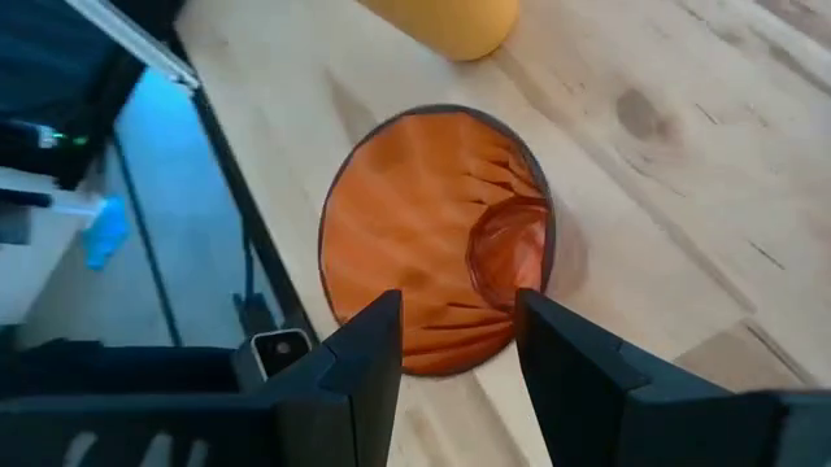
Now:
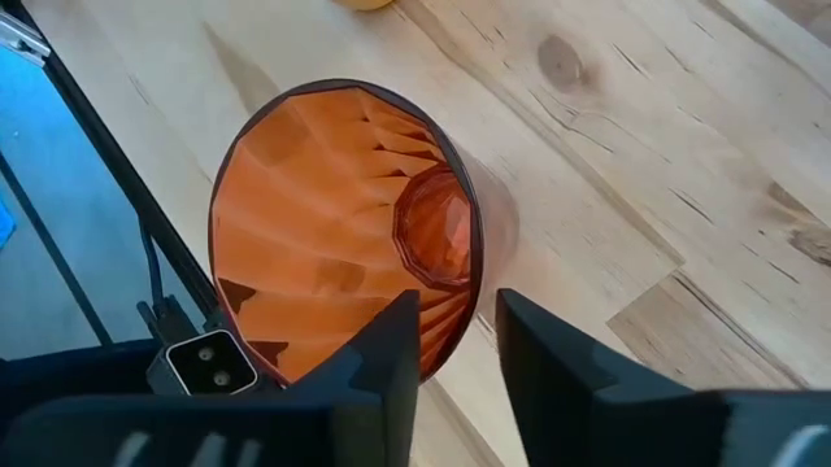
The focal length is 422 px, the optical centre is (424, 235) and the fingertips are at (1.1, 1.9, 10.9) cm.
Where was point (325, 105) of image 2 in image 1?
[430, 128]
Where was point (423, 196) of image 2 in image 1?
[497, 227]
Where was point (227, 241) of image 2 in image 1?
[334, 233]
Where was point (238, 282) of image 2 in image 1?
[337, 272]
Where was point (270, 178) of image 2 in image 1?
[375, 184]
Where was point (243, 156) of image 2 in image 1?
[358, 162]
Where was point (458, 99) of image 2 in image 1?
[538, 140]
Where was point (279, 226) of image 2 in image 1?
[375, 227]
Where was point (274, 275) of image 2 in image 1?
[365, 267]
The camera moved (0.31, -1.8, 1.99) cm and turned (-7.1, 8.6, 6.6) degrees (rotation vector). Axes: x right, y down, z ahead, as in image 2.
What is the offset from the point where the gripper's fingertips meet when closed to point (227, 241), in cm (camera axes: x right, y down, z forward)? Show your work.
In image 1: (334, 233)
Lens distortion: small
With the camera's turn undone = (334, 233) rotated by (7.1, -8.6, -6.6) degrees = (262, 194)
Parallax in y = 194 - 241 = -47 px
Pixels from centre = 194 - 235 = -41 px
Depth = (focal length * move down - pixels from centre * move ahead) / parallax = (422 * (-1.8) - (-41) * 1.99) / (-47) = (-759.6 - (-81.59)) / (-47) = -678.01 / (-47) = 14.4 cm
Right of the camera = (x - centre x) * depth / focal length = (227 - 424) * 14.4 / 422 = -6.7 cm
Down from the camera = (y - centre y) * depth / focal length = (241 - 235) * 14.4 / 422 = 0.2 cm
From the fingertips = (right, down, depth) - fingertips = (-6.7, 0.2, 14.4) - (1.1, 1.9, 10.9) = (-7.8, -1.7, 3.5) cm
Would the fingertips close on that exact spot? no
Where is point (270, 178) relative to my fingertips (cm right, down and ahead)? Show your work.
In image 1: (375, 184)
Lens distortion: small
With the camera's turn undone = (375, 184) rotated by (7.1, -8.6, -6.6) degrees = (298, 138)
Parallax in y = 138 - 178 = -40 px
Pixels from centre = 138 - 235 = -97 px
Depth = (focal length * move down - pixels from centre * move ahead) / parallax = (422 * (-1.8) - (-97) * 1.99) / (-40) = (-759.6 - (-193.03)) / (-40) = -566.57 / (-40) = 14.2 cm
Right of the camera = (x - centre x) * depth / focal length = (270 - 424) * 14.2 / 422 = -5.2 cm
Down from the camera = (y - centre y) * depth / focal length = (178 - 235) * 14.2 / 422 = -1.9 cm
From the fingertips = (right, down, depth) - fingertips = (-5.2, -1.9, 14.2) - (1.1, 1.9, 10.9) = (-6.3, -3.8, 3.3) cm
Would the fingertips close on that exact spot? no
